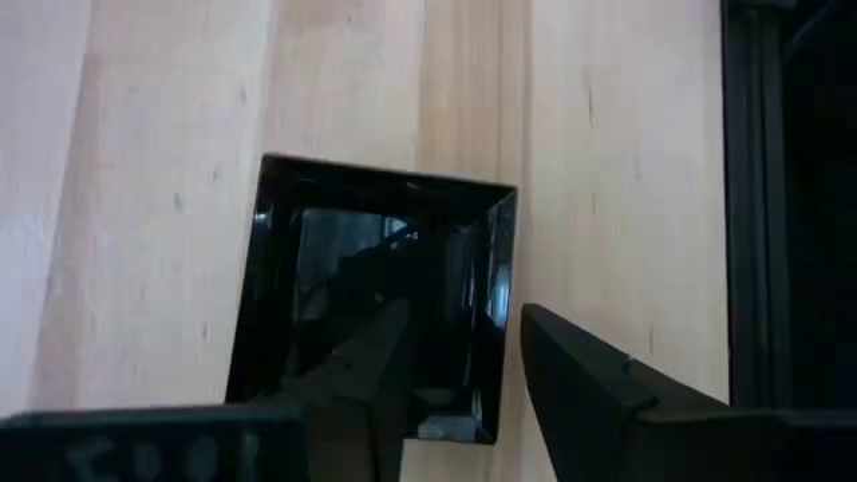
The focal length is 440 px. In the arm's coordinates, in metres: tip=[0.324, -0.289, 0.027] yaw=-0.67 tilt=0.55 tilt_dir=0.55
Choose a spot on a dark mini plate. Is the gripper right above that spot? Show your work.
Dark mini plate: at (372, 236)
Spot straight below the gripper: (471, 320)
Gap right in the picture ≈ -0.025 m
Gap up in the picture ≈ 0.022 m
Picture right, in the arm's axes = (cos(yaw), sin(yaw)) = (cos(-0.67), sin(-0.67)) = (0.784, -0.621)
Picture up, in the arm's axes = (-sin(yaw), cos(yaw)) = (0.621, 0.784)
Move = gap right × picture right + gap up × picture up = -0.025 × (0.784, -0.621) + 0.022 × (0.621, 0.784) = (-0.006, 0.033) m
Target = tip + move = (0.324, -0.289) + (-0.006, 0.033) = (0.318, -0.256) m
Distance to move = √((-0.006)² + 0.033²) = 0.034 m
Lined up (within 0.02 m)? 0.034 ≥ 0.02, so no
